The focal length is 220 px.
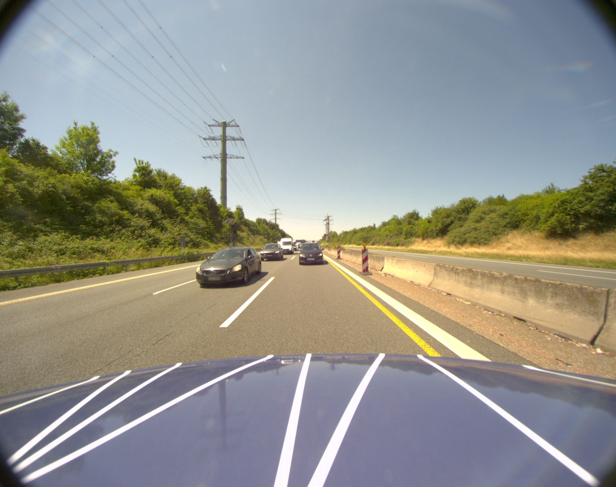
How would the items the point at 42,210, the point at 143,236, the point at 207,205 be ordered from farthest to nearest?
the point at 207,205
the point at 143,236
the point at 42,210

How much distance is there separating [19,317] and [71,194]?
57.2 feet

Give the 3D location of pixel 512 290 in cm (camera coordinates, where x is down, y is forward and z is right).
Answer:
(89, 430, 403)

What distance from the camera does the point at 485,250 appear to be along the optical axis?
30377 millimetres

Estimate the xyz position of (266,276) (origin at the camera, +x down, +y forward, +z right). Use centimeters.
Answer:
(160, 1129, -225)

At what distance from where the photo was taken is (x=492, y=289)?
471 cm

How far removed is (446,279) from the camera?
6.31 m

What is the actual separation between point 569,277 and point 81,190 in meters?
34.5

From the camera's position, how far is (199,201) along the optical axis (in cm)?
4393

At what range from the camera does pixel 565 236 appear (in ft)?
74.9

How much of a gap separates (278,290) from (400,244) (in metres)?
55.0

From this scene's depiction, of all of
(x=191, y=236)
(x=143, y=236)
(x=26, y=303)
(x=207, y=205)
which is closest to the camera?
(x=26, y=303)

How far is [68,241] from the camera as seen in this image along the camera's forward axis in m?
15.1

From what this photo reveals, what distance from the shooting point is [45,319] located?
5277mm

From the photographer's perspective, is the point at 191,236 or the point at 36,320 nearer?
the point at 36,320

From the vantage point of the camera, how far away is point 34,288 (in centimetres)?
958

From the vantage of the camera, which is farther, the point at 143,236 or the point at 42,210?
the point at 143,236

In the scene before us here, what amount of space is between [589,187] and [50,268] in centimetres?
4210

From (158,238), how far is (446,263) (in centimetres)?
2782

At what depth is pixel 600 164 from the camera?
20469mm

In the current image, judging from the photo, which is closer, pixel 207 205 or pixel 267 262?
pixel 267 262

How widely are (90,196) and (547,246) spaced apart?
46.0m

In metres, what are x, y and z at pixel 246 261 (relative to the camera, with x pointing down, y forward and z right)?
(0.64, 9.13, -2.66)
